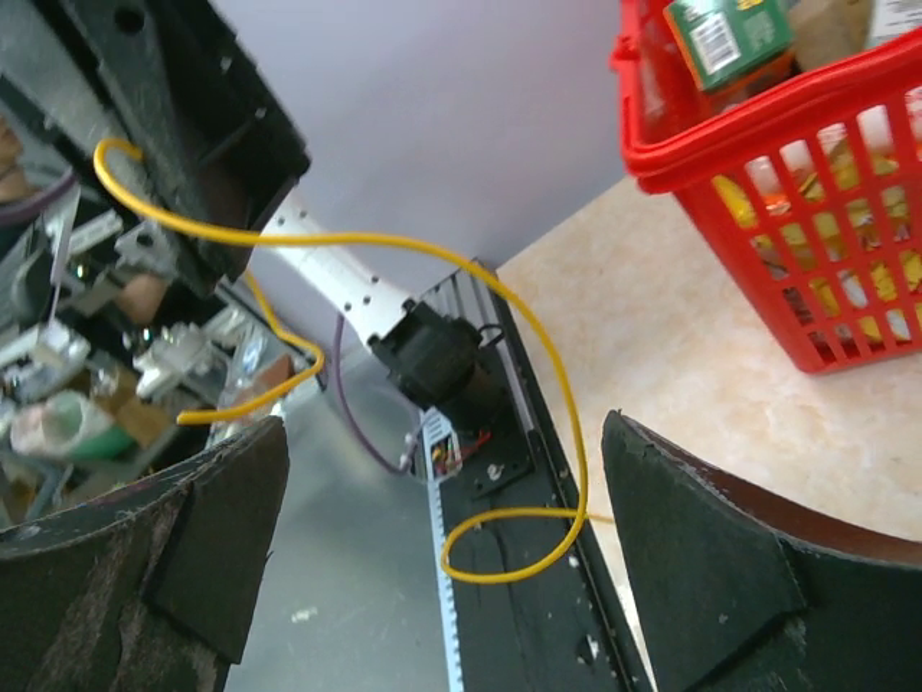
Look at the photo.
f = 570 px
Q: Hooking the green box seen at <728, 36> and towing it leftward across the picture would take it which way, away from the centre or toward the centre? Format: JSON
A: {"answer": "toward the centre"}
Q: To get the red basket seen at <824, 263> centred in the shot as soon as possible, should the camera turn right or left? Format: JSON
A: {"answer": "right"}
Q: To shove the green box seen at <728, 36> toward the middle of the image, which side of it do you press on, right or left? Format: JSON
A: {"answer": "right"}
